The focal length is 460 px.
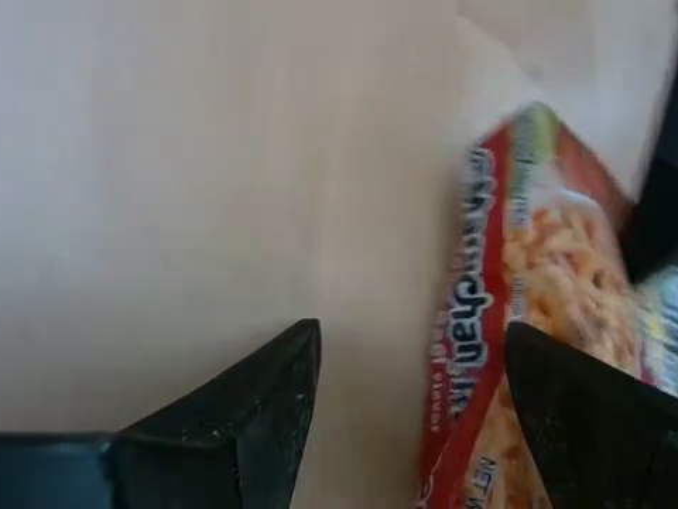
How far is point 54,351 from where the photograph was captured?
77 mm

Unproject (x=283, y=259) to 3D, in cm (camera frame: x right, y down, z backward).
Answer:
(-1.2, 0.1, -9.9)

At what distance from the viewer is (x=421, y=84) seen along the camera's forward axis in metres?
0.128

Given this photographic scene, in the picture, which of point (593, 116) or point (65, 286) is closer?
point (65, 286)

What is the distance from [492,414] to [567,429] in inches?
1.06

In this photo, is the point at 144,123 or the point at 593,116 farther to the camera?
the point at 593,116

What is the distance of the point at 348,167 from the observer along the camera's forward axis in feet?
0.365

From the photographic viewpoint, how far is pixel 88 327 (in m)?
0.080

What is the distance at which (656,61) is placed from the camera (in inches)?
8.09

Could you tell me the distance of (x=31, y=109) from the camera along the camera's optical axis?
0.080 m

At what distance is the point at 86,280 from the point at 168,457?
0.048 meters

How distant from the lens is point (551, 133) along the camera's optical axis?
12.3 centimetres

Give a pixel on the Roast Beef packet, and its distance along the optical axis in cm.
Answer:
(531, 296), 10.8 cm

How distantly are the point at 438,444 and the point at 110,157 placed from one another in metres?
0.093

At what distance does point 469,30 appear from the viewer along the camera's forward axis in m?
0.141

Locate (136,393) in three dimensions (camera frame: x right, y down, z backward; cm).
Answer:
(-3.6, 2.5, -8.2)

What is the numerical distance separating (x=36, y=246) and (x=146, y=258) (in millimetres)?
17

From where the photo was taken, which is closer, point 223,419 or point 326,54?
point 223,419
